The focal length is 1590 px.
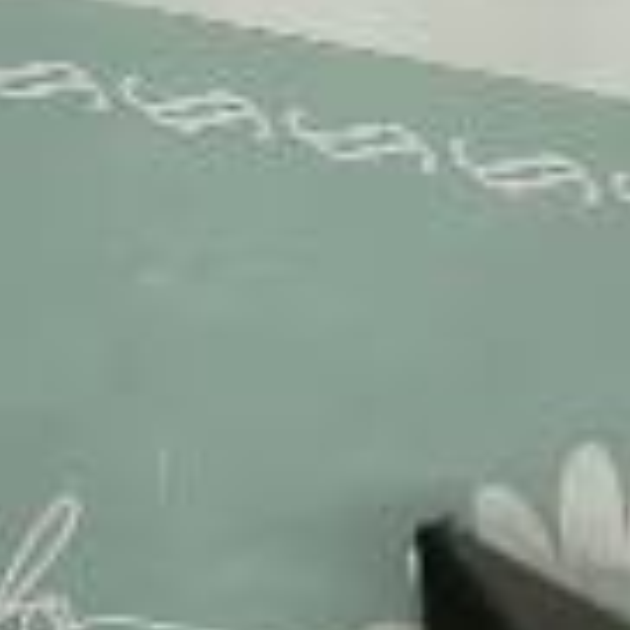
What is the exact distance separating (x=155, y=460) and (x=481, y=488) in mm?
73

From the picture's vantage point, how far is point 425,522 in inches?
14.32

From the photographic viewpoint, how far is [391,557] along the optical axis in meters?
0.365

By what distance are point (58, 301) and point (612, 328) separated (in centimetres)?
12.1

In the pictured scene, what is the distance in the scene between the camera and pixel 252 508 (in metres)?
0.358

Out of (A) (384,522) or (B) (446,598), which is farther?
(A) (384,522)

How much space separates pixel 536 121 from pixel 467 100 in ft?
0.051

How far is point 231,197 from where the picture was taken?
342mm

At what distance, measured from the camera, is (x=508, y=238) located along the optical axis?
0.351 metres

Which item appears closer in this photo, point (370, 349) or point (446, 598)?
point (446, 598)

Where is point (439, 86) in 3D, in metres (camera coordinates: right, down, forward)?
(0.026, -0.049, 0.342)

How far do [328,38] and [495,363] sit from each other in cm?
8.1

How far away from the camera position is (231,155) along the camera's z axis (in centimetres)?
34.0

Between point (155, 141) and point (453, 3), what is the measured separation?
2.71 inches

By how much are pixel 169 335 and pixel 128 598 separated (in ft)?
0.203

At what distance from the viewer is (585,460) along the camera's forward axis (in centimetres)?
36.5

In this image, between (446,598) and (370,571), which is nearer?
(446,598)

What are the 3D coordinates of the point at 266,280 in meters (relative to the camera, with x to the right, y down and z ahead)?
(-0.011, -0.008, 0.347)

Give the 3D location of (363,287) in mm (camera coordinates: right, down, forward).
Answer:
(10, -6, 350)

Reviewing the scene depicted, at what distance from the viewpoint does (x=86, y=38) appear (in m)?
0.331

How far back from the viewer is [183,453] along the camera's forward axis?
1.161ft
